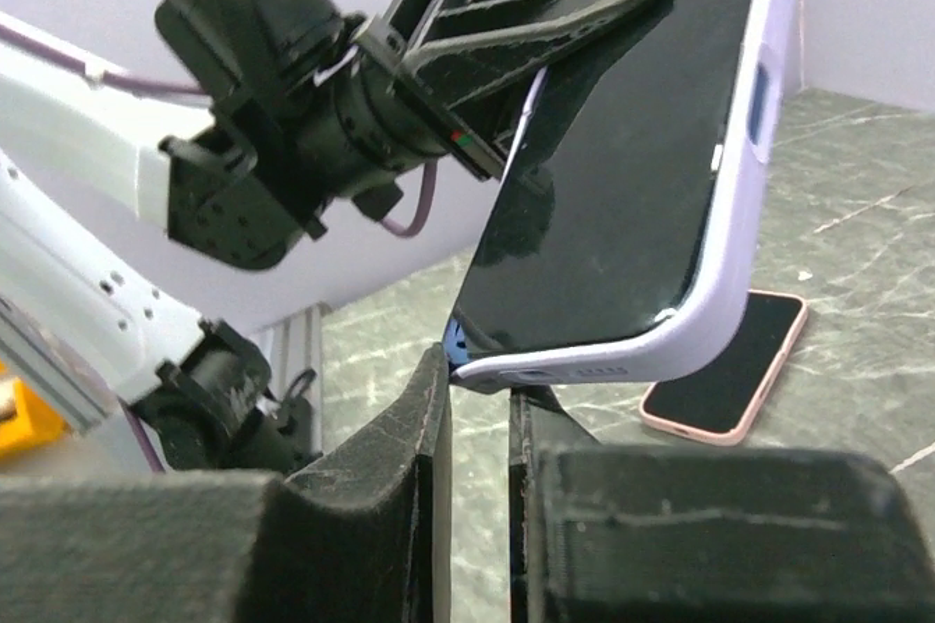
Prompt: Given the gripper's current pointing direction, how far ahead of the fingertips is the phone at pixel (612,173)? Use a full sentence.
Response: Along where the gripper points, the separation between its tips and the phone at pixel (612,173) is 0.7 inches.

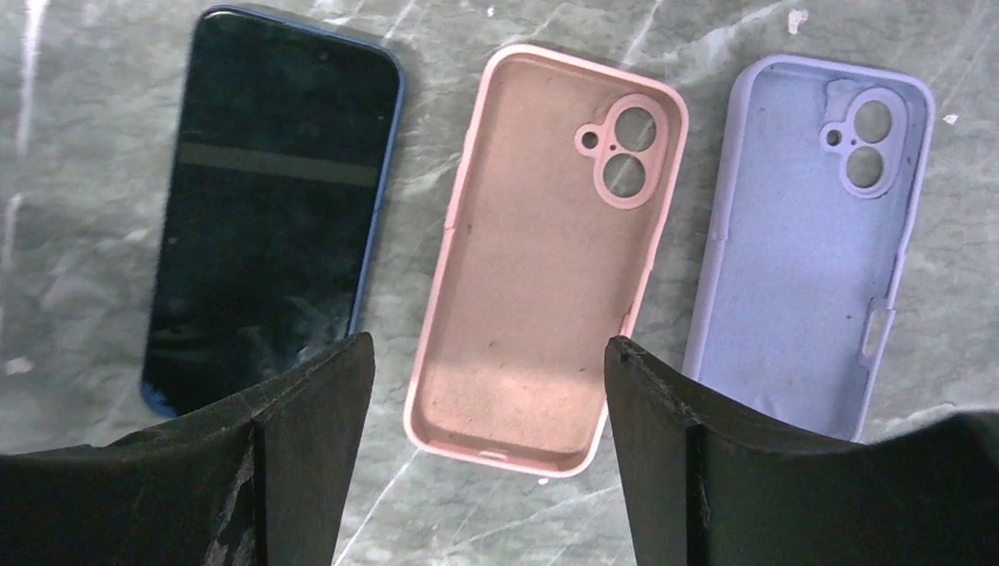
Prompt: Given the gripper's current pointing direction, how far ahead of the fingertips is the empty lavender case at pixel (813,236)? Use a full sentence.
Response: Along where the gripper points, the separation between its tips and the empty lavender case at pixel (813,236) is 2.4 inches.

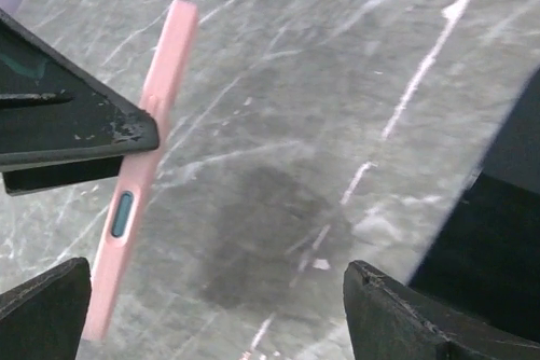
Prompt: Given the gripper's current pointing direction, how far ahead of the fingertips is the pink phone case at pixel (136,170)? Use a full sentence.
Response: Along where the gripper points, the separation between its tips and the pink phone case at pixel (136,170) is 1.9 inches.

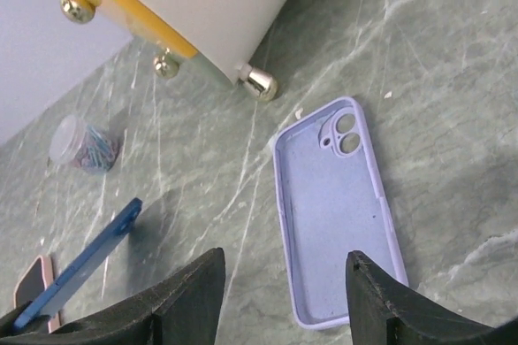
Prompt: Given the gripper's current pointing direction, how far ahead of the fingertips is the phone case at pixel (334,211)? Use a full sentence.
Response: Along where the gripper points, the separation between its tips and the phone case at pixel (334,211) is 3.3 inches.

